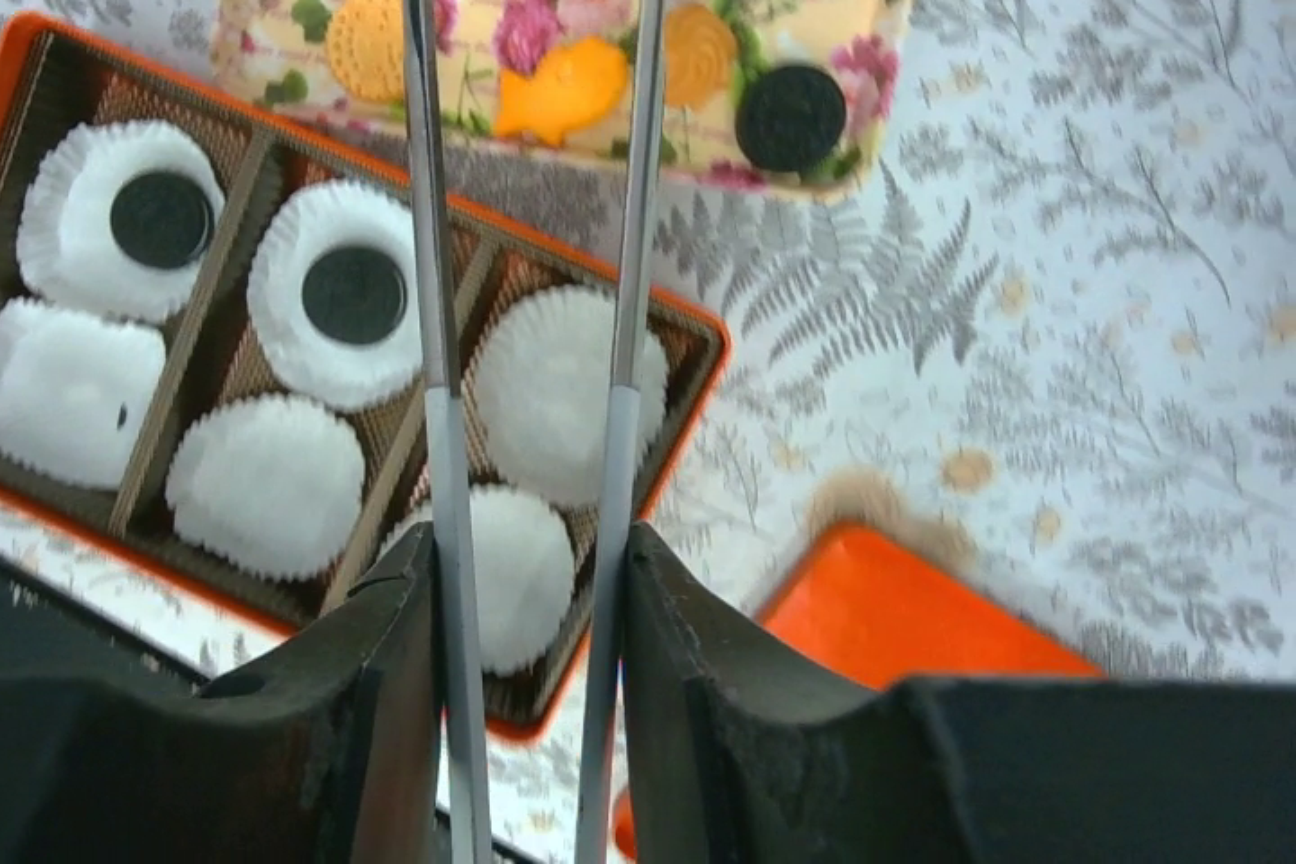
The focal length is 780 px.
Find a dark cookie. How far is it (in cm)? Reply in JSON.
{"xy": [789, 116], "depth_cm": 33.0}
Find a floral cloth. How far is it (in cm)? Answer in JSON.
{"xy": [1012, 323], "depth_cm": 34.9}
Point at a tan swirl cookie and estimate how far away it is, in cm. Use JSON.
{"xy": [377, 71], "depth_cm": 34.2}
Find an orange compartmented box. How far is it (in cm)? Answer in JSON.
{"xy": [69, 81], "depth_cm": 33.9}
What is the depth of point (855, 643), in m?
0.372
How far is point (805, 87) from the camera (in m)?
0.328
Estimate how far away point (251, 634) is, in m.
0.399
